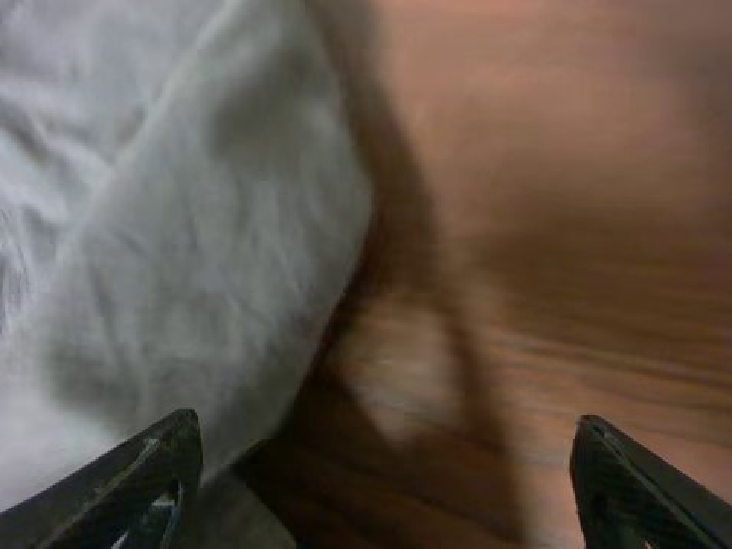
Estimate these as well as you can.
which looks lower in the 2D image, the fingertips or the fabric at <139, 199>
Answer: the fingertips
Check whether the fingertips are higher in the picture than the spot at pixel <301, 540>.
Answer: yes
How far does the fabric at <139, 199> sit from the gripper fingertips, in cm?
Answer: 13.1 centimetres
